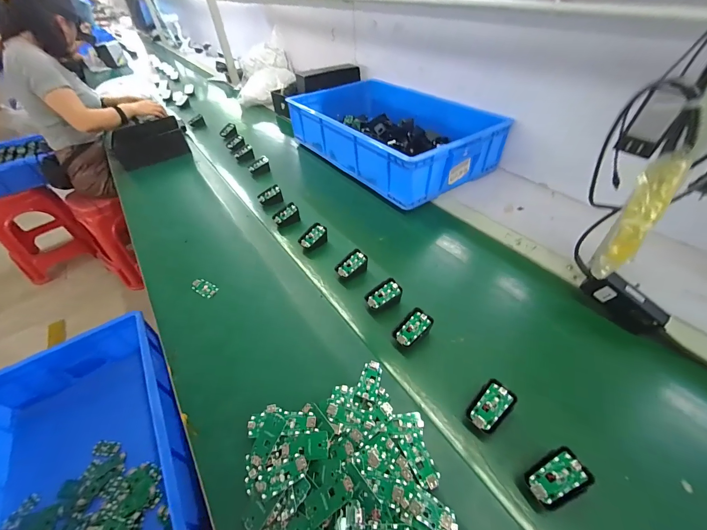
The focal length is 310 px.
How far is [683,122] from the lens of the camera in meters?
0.162

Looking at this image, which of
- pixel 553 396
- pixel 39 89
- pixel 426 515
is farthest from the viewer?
pixel 39 89

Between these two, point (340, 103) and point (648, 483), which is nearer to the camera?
point (648, 483)

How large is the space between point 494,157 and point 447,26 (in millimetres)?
445

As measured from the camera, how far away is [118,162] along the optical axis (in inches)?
43.07

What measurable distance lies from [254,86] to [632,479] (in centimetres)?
184.3

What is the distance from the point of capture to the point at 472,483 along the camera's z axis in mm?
386

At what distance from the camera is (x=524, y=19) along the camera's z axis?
0.741 meters

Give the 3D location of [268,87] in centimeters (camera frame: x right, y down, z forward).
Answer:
(-40.4, -84.7, 145.4)

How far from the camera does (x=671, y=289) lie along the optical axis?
2.038 feet

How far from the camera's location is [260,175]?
39.74 inches

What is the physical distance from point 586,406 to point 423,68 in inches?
43.07

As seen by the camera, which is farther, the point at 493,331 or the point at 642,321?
the point at 493,331

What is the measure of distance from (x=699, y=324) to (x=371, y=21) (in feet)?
4.231

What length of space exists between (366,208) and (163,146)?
2.534 ft

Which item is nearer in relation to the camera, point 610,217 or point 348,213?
point 610,217

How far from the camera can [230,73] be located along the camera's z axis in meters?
1.747

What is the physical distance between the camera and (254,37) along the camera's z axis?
1929 mm

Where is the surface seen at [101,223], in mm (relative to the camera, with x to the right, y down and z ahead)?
(-1207, -198, 1462)

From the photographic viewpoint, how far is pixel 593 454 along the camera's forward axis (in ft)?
1.927

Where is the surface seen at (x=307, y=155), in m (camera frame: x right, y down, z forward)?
(-0.171, -0.408, 1.143)

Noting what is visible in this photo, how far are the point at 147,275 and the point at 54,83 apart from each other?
1.058m

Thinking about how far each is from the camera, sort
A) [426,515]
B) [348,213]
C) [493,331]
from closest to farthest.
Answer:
[426,515]
[493,331]
[348,213]
